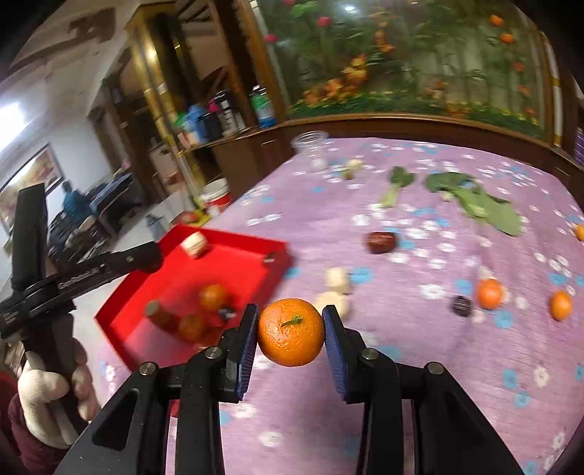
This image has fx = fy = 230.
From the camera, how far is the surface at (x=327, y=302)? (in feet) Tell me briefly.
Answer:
Close to 0.7 feet.
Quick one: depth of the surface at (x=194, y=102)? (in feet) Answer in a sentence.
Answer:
It's about 5.5 feet away.
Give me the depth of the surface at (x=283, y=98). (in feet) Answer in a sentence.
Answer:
I'd estimate 4.1 feet.
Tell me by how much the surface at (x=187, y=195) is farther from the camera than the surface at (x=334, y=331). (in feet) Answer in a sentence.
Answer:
Depth difference is 7.0 feet.
